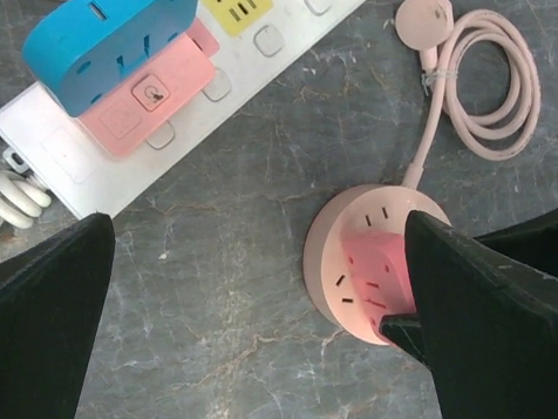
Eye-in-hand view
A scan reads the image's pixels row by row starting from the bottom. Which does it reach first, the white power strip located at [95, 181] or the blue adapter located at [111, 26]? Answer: the white power strip
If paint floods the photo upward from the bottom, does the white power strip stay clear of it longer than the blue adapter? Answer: no
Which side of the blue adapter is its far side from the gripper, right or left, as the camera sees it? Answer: left
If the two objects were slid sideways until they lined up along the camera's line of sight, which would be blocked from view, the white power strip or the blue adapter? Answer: the white power strip
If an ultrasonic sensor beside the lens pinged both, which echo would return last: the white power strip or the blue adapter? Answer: the white power strip
